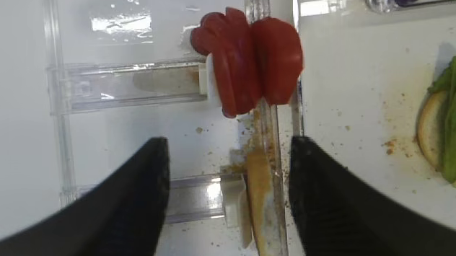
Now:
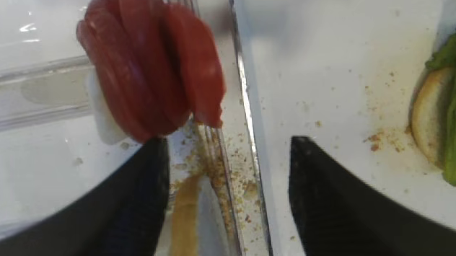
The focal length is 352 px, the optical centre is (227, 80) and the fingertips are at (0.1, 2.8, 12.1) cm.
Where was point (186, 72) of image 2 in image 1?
[273, 63]
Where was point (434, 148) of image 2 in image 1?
[436, 153]
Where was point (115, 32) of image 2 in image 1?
[228, 32]
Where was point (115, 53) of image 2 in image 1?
[230, 44]
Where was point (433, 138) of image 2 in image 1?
[434, 144]
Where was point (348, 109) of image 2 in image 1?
[370, 119]
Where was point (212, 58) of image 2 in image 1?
[297, 48]
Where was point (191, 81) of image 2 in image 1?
[277, 68]
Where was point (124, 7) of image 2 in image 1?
[231, 19]
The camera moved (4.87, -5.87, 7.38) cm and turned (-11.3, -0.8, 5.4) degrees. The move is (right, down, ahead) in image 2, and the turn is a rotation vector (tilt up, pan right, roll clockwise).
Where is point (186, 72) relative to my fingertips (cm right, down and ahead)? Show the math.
In image 1: (273, 63)
Lens distortion: small
Without the rotation = (273, 63) rotated by (11.3, 0.8, -5.4) degrees = (274, -13)
Parallax in x = 274 - 186 = 88 px
Pixels from centre = 274 - 227 = 47 px
Depth = (focal length * move right - pixels from centre * move ahead) / parallax = (352 * 4.87 - 47 * 7.38) / 88 = (1714.24 - 346.86) / 88 = 1367.38 / 88 = 15.5 cm
Right of the camera = (x - centre x) * depth / focal length = (186 - 227) * 15.5 / 352 = -1.8 cm
Down from the camera = (y - centre y) * depth / focal length = (72 - 80) * 15.5 / 352 = -0.4 cm
Offset = (right, down, depth) - fingertips = (-1.8, -0.4, 15.5) - (0.1, 2.8, 12.1) = (-1.9, -3.2, 3.4) cm
Between the fingers? no
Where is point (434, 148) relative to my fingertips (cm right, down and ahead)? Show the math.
In image 1: (436, 153)
Lens distortion: small
Without the rotation = (436, 153) rotated by (11.3, 0.8, -5.4) degrees = (442, 63)
Parallax in y = 63 - 148 = -85 px
Pixels from centre = 63 - 80 = -17 px
Depth = (focal length * move down - pixels from centre * move ahead) / parallax = (352 * (-5.87) - (-17) * 7.38) / (-85) = (-2066.24 - (-125.46)) / (-85) = -1940.78 / (-85) = 22.8 cm
Right of the camera ≈ 13.2 cm
Down from the camera ≈ 4.3 cm
Offset = (right, down, depth) - fingertips = (13.2, 4.3, 22.8) - (0.1, 2.8, 12.1) = (13.1, 1.5, 10.7) cm
Between the fingers? no
